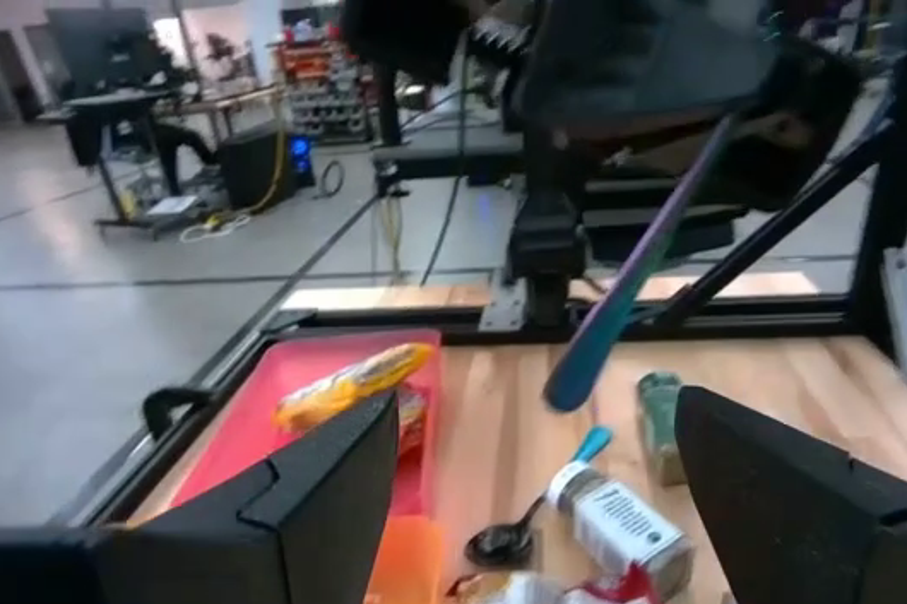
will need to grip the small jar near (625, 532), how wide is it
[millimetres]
54 millimetres.
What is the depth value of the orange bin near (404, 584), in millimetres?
390 millimetres.
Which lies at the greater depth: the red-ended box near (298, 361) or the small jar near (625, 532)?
The red-ended box.
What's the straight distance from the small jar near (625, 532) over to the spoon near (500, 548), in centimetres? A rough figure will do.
9 centimetres.
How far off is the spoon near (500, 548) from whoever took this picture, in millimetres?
403 millimetres.
